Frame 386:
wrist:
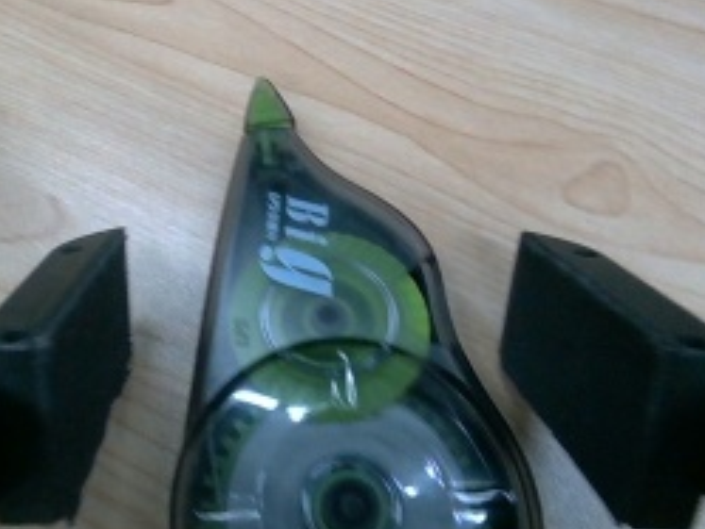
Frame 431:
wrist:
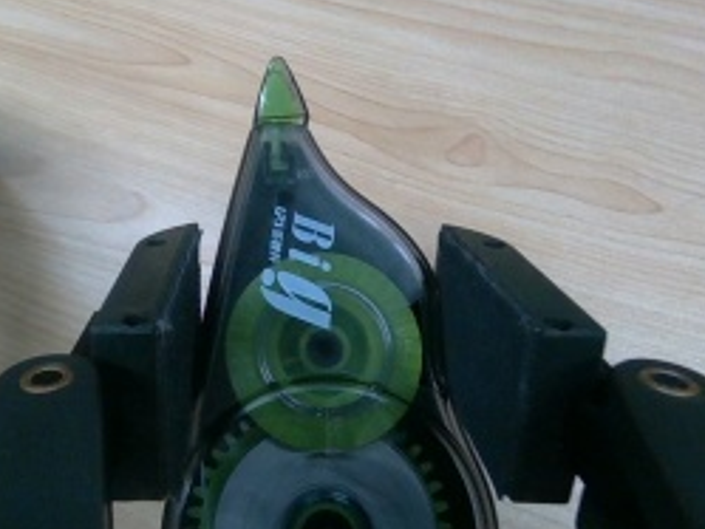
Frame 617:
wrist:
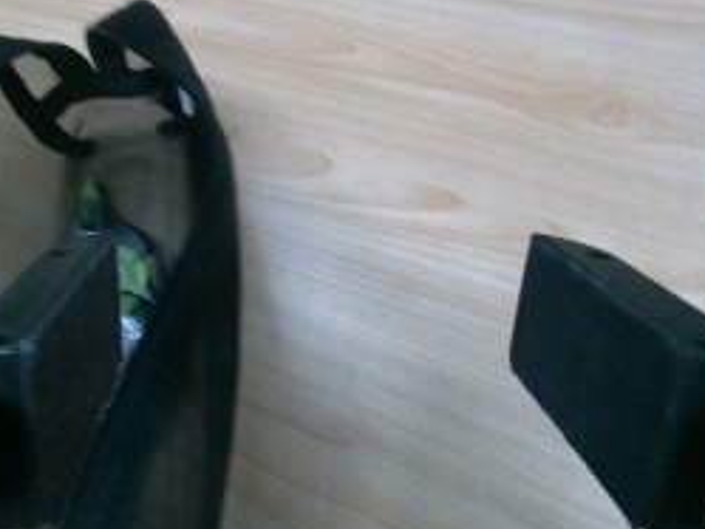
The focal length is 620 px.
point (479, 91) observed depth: 25.2 cm
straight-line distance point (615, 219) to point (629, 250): 1.2 cm
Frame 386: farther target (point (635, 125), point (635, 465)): point (635, 125)
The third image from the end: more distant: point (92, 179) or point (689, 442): point (92, 179)
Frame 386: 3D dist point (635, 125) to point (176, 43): 10.2 cm
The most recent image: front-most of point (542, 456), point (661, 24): point (542, 456)
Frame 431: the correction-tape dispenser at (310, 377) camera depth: 8.2 cm
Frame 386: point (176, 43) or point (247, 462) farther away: point (176, 43)
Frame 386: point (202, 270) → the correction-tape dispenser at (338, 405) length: 3.9 cm
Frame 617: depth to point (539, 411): 18.7 cm
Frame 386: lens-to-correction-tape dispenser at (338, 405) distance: 8.8 cm
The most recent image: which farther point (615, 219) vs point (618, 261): point (615, 219)
